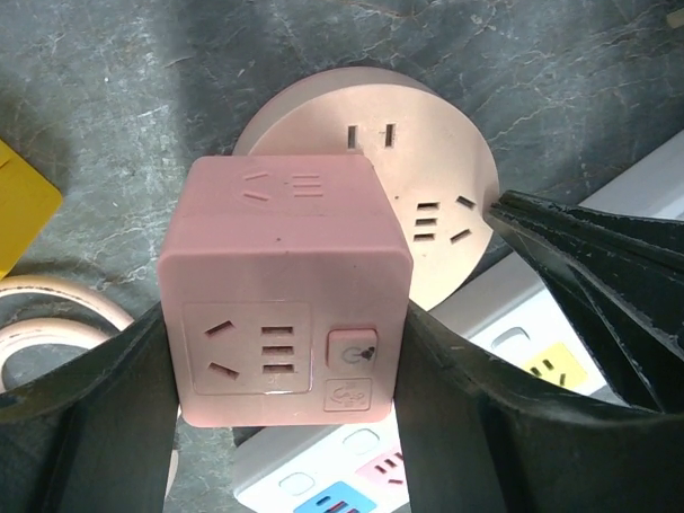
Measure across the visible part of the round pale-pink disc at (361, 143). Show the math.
Actual size ≈ 9.4 cm
Edges: (290, 85), (487, 247)
Apparent size = √((487 - 290)² + (247 - 85)²) = 255 px
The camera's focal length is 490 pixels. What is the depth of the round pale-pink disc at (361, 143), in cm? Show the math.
Depth = focal length · actual size / apparent size = 490 · 9.4 / 255 = 18.1 cm
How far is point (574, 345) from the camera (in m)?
0.215
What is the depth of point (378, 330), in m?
0.120
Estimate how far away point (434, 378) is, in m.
0.100
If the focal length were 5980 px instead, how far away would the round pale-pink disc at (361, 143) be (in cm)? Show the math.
Depth = focal length · actual size / apparent size = 5980 · 9.4 / 255 = 220.4 cm
